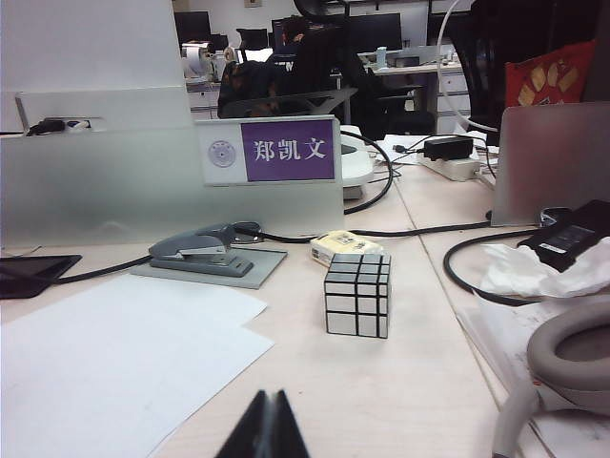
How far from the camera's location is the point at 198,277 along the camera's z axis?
52.5cm

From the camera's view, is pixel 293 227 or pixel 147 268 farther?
pixel 293 227

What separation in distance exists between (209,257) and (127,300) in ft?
0.343

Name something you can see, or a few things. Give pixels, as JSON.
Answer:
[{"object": "silver mirror cube", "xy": [358, 295]}]

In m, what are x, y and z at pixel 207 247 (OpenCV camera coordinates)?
(-0.124, 0.024, 0.522)

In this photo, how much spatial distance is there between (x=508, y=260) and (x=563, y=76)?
310 mm

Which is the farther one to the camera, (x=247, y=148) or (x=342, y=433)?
(x=247, y=148)

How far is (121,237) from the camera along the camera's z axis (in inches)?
25.46

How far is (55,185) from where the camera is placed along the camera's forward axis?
0.622m

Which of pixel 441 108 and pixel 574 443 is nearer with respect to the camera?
pixel 574 443

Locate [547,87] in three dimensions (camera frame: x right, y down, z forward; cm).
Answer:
(32.0, -18.9, 58.8)

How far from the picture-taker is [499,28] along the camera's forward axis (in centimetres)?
68.1

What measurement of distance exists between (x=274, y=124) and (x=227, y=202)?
13.2 centimetres

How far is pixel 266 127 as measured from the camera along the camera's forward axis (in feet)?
1.833

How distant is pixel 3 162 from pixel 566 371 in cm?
70.7

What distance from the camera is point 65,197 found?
628 millimetres

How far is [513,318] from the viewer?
40.8 centimetres

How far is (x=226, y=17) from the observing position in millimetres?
6272
